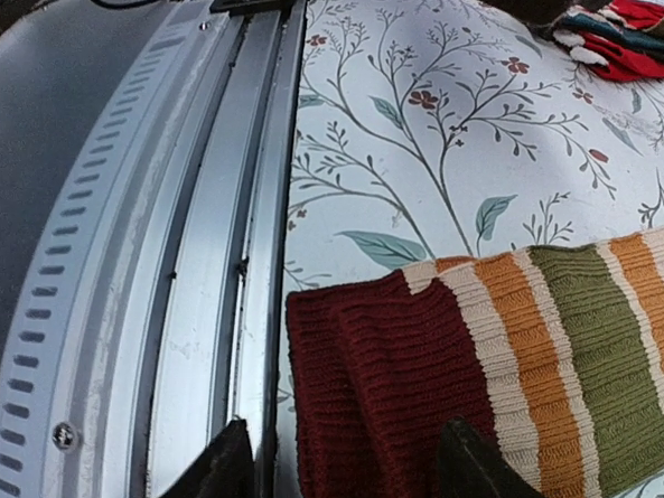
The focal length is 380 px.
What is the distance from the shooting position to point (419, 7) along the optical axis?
24.6cm

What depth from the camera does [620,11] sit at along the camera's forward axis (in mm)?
207

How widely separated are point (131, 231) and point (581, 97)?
251 millimetres

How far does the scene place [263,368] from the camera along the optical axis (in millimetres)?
119

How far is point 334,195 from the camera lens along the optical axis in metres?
0.154

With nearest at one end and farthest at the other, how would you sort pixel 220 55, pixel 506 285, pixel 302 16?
pixel 506 285 → pixel 220 55 → pixel 302 16

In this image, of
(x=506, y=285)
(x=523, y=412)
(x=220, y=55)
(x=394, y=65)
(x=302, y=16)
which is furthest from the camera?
(x=302, y=16)

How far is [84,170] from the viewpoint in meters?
0.178

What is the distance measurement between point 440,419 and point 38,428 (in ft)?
0.478

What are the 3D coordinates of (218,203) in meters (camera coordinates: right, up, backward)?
(-0.048, 0.019, -0.157)

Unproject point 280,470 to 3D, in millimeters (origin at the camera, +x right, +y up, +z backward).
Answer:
(-16, -67, -101)

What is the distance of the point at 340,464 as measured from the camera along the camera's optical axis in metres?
0.084

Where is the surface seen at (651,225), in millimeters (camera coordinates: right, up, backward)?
(146, 10, -132)

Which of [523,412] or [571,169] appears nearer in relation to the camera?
[523,412]

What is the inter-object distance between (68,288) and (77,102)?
162 millimetres

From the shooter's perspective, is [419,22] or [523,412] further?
[419,22]

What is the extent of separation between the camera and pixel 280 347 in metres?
0.122

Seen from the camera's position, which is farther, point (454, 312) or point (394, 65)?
point (394, 65)

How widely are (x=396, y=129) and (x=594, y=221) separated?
99 millimetres

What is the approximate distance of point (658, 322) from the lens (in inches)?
3.84

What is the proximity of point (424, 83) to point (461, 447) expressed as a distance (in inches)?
7.08

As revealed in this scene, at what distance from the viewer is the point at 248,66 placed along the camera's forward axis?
0.214 meters

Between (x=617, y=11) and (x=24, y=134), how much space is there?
0.478m
